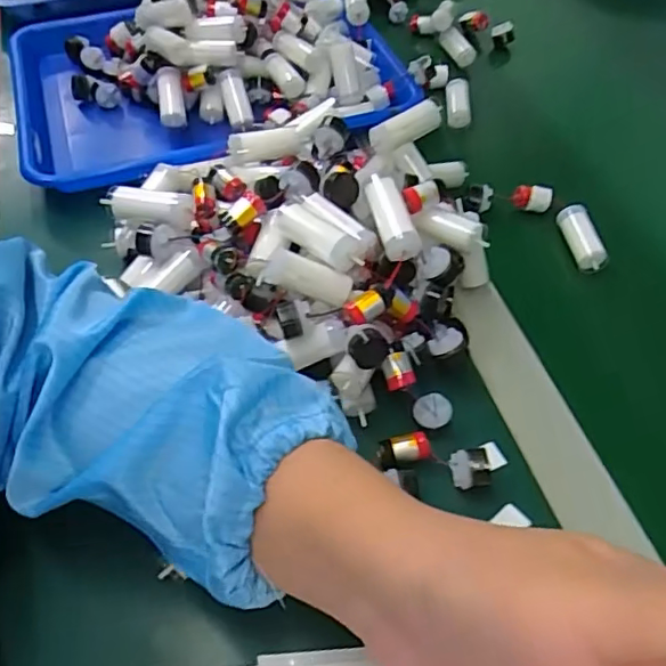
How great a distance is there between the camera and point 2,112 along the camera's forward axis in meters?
1.286

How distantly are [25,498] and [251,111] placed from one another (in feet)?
1.276

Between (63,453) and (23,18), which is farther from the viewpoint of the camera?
(23,18)

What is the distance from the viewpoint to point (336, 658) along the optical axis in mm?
303

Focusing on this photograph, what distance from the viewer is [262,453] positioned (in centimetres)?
24.6

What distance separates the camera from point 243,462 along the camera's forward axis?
9.67 inches

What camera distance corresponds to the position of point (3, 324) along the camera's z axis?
274 mm

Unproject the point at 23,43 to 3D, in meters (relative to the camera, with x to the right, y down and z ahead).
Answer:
(-0.300, -0.280, 0.623)

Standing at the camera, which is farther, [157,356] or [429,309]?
[429,309]

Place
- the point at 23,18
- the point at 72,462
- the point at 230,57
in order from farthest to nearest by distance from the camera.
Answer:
1. the point at 23,18
2. the point at 230,57
3. the point at 72,462

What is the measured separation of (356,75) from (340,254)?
281mm

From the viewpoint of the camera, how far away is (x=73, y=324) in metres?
0.284

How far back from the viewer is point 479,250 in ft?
1.353

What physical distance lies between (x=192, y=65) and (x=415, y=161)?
0.672 feet

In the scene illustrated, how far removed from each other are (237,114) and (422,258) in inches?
10.05

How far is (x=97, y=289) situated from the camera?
0.326 meters

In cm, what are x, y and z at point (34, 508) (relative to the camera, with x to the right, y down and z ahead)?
(-13.9, 8.2, 30.0)

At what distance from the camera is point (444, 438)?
37.9 centimetres

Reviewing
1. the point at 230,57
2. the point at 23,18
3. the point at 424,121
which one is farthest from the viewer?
the point at 23,18

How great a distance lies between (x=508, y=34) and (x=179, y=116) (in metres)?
0.358

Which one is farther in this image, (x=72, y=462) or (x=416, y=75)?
(x=416, y=75)

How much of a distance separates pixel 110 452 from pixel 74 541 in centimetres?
7.8

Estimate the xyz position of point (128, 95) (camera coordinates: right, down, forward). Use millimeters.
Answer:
(-186, -216, 583)
